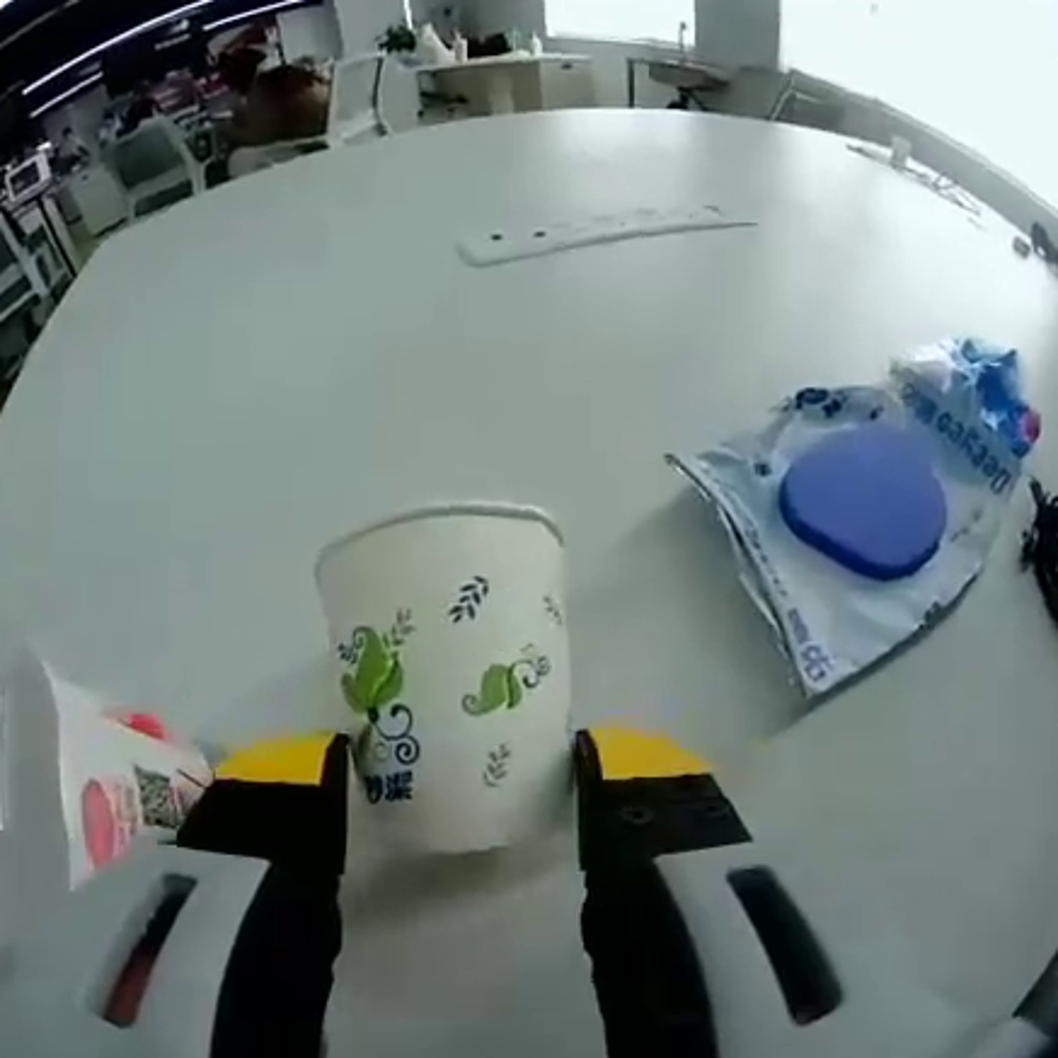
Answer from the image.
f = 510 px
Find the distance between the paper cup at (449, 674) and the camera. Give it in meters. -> Around 0.100m
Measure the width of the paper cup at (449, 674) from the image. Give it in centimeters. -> Around 5.1cm
